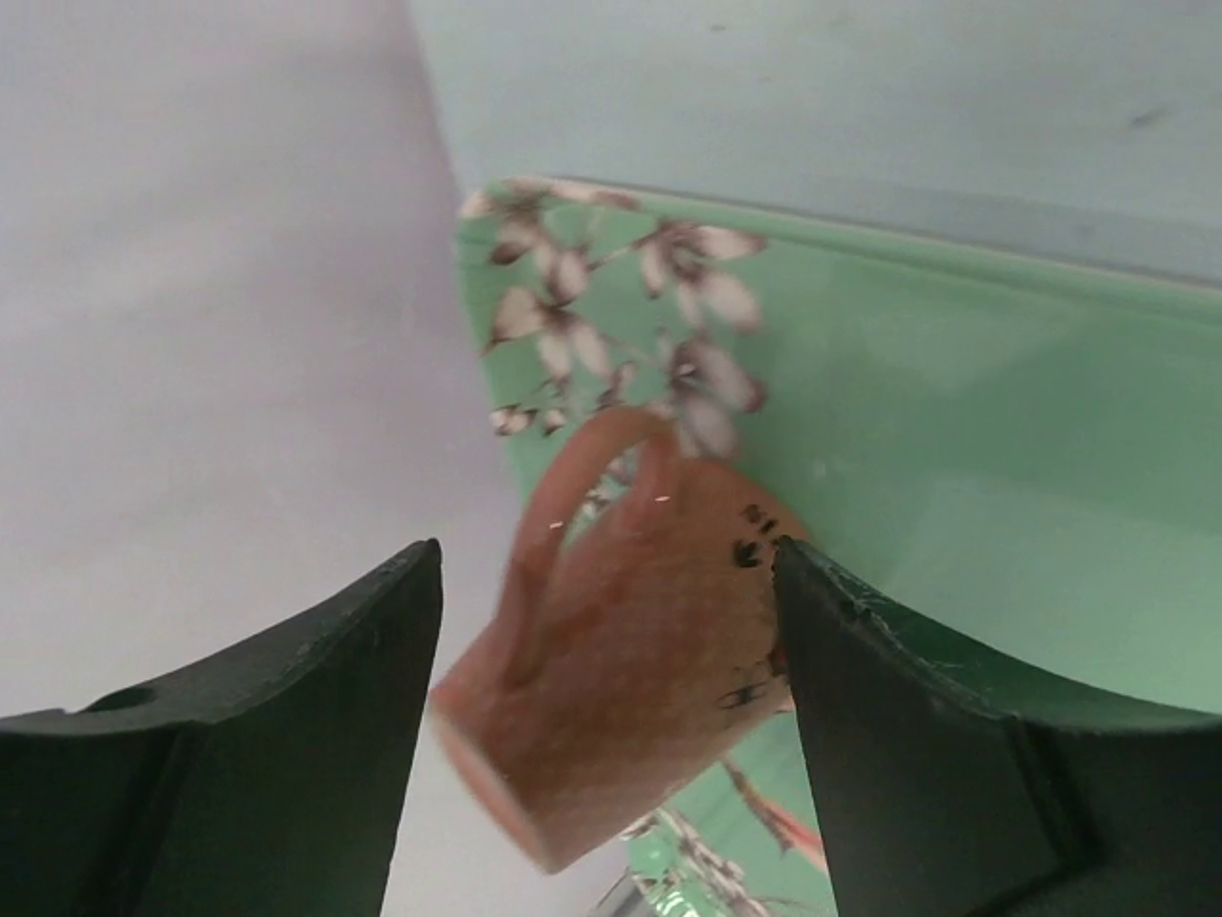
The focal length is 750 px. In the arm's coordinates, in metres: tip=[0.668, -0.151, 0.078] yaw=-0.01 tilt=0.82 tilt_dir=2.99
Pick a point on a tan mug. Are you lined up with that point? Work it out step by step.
Tan mug: at (621, 667)
Where the gripper would land, going straight down: (653, 518)
Gap right in the picture ~ 0.015 m (measured in the arm's xy plane; from this camera angle, the point appears left of the landing spot)
Gap up in the picture ~ -0.013 m
Picture right, in the arm's axes = (cos(yaw), sin(yaw)) = (cos(-0.01), sin(-0.01)) = (1.000, -0.010)
Picture up, in the arm's axes = (-sin(yaw), cos(yaw)) = (0.010, 1.000)
Move = gap right * picture right + gap up * picture up = 0.015 * (1.000, -0.010) + (-0.013) * (0.010, 1.000) = (0.015, -0.013) m
Goal = tip + move = (0.668, -0.151) + (0.015, -0.013) = (0.683, -0.164) m
Length of the move = sqrt(0.015**2 + (-0.013)**2) = 0.01985 m
Lined up (within 0.02 m)? 0.01985 < 0.02, so yes
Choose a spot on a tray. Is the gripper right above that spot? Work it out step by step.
Tray: at (986, 425)
Where the gripper would land, going straight down: (653, 518)
Gap right in the picture ~ 0.044 m
Gap up in the picture ~ 0.030 m
Picture right, in the arm's axes = (cos(yaw), sin(yaw)) = (cos(-0.01), sin(-0.01)) = (1.000, -0.010)
Picture up, in the arm's axes = (-sin(yaw), cos(yaw)) = (0.010, 1.000)
Move = gap right * picture right + gap up * picture up = 0.044 * (1.000, -0.010) + 0.030 * (0.010, 1.000) = (0.044, 0.030) m
Goal = tip + move = (0.668, -0.151) + (0.044, 0.030) = (0.712, -0.121) m
Length of the move = sqrt(0.044**2 + 0.030**2) = 0.053 m
Lined up (within 0.02 m)? 0.053 >= 0.02, so no
